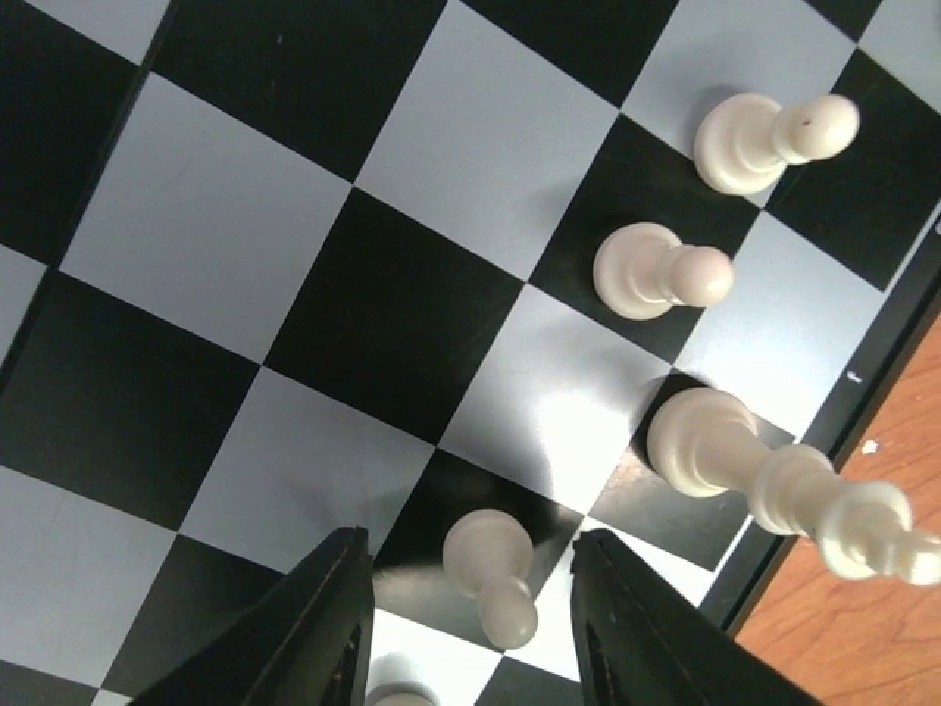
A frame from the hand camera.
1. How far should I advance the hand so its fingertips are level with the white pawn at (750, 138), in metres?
0.022 m
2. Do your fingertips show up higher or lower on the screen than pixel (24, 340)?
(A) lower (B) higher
A
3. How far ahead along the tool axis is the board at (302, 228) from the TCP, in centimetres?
1.6 cm
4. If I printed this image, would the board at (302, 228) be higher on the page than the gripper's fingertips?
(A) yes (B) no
A
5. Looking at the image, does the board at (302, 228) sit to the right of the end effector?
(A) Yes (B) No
B
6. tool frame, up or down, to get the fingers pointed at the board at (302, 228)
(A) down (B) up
B
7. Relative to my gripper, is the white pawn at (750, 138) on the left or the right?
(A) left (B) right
B
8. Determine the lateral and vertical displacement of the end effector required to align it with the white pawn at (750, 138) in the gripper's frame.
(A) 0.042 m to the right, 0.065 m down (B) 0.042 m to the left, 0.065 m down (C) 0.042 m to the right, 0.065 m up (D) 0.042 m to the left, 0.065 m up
C
